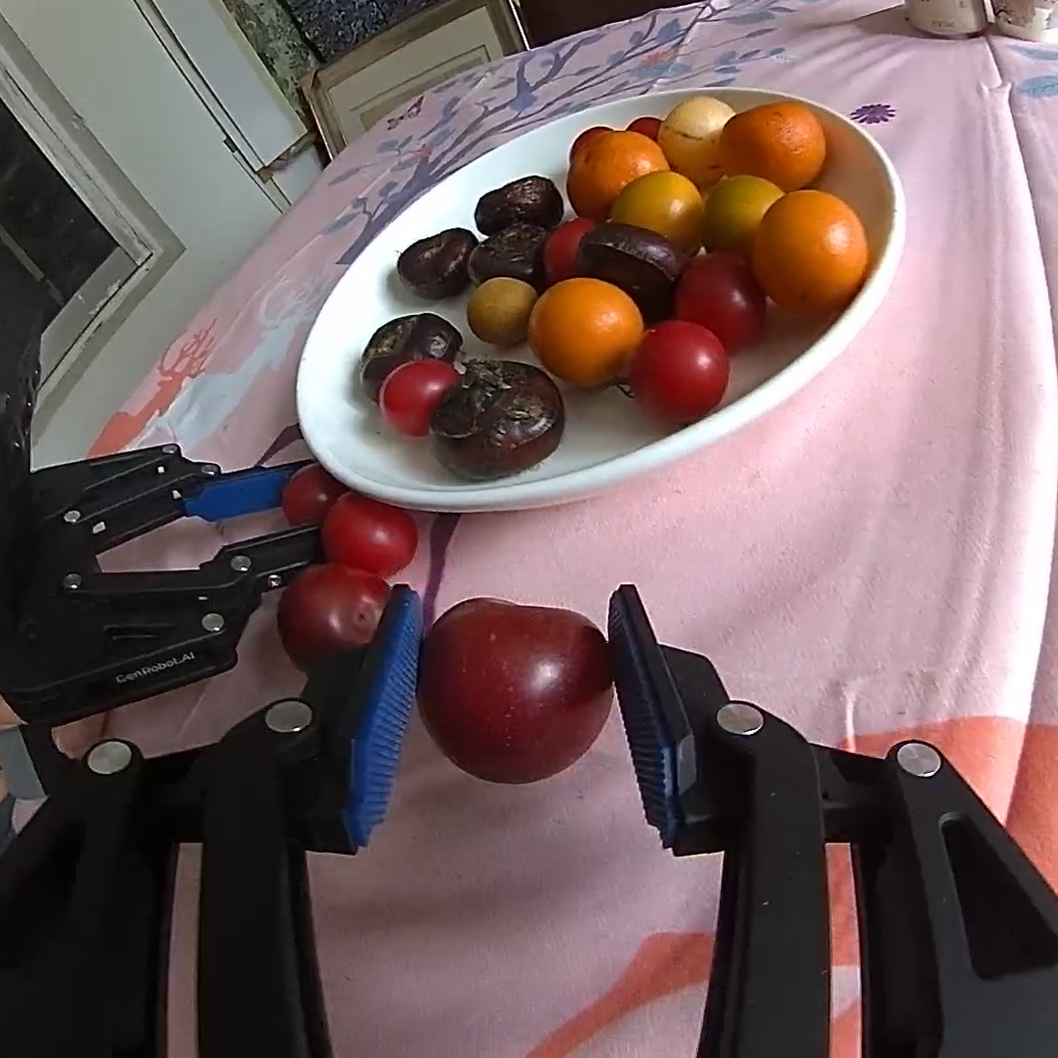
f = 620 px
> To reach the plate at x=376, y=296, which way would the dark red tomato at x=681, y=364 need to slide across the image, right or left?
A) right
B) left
B) left
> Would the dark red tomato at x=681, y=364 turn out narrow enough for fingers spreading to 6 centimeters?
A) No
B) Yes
B) Yes
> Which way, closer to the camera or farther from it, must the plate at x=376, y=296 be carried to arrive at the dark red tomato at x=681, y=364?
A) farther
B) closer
B) closer
